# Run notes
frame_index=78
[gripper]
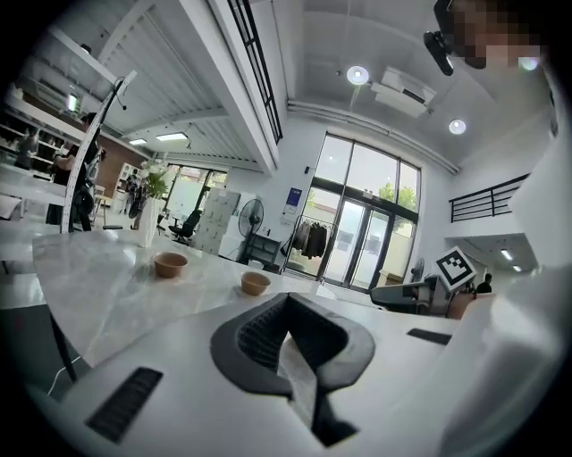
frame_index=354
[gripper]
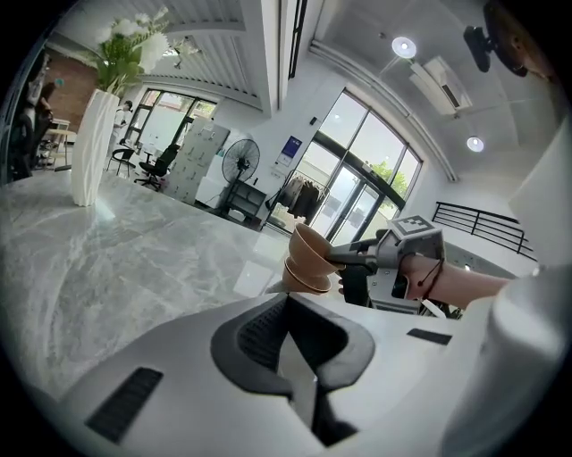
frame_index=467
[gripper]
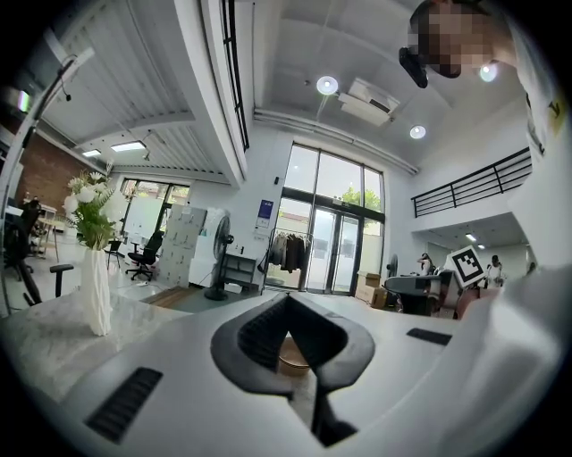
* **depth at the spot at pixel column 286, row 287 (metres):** 3.43
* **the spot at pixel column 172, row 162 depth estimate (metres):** 2.75
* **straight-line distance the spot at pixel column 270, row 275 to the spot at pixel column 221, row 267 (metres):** 1.47
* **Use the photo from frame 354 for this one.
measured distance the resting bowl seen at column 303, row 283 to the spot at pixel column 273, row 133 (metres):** 3.40
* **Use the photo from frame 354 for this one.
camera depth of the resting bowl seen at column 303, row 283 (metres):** 0.25
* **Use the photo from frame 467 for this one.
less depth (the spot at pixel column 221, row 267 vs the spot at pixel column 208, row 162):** spot at pixel column 221, row 267
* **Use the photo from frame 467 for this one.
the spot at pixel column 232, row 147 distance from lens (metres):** 2.20
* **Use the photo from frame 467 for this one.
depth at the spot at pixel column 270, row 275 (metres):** 3.41
